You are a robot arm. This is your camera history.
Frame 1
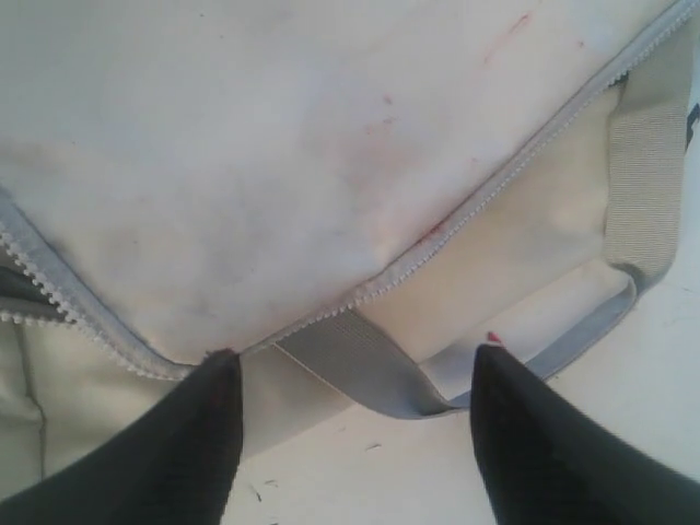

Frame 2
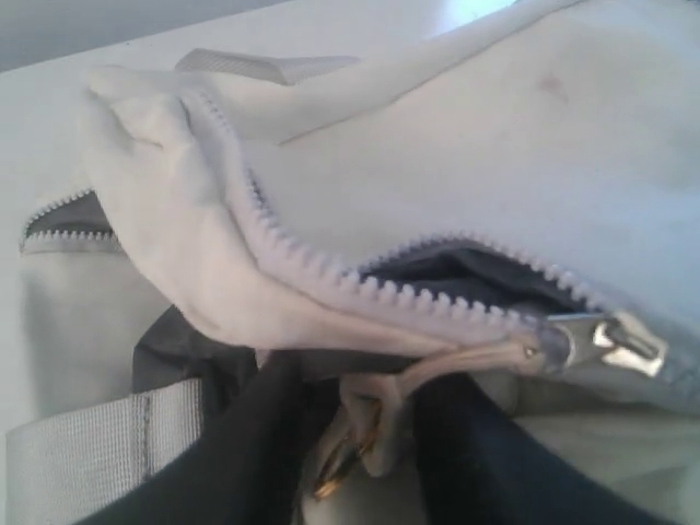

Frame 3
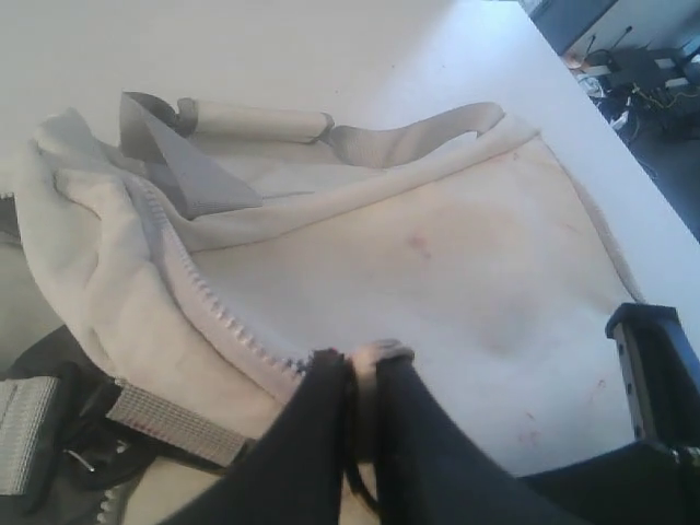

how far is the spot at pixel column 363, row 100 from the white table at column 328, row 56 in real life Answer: 2.5 in
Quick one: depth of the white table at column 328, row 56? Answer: 22.8 in
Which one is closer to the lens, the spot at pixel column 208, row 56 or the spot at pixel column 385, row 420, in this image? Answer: the spot at pixel column 385, row 420
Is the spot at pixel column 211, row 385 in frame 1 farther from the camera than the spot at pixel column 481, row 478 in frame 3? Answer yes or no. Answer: yes
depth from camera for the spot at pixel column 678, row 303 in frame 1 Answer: 12.5 in
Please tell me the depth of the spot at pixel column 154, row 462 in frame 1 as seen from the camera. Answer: 2.9 in
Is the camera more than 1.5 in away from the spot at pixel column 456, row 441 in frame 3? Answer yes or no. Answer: yes
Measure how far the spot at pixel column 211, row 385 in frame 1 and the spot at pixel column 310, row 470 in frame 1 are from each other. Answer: 7.2 in
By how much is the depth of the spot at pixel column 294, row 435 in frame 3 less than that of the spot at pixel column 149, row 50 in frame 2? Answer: 14.7 in
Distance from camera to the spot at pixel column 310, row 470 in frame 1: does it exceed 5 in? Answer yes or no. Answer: yes
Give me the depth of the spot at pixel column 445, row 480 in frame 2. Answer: 3.6 in
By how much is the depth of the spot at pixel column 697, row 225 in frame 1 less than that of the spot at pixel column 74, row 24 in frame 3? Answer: 4.6 in
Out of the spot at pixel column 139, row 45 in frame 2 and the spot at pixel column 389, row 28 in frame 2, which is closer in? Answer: the spot at pixel column 139, row 45 in frame 2
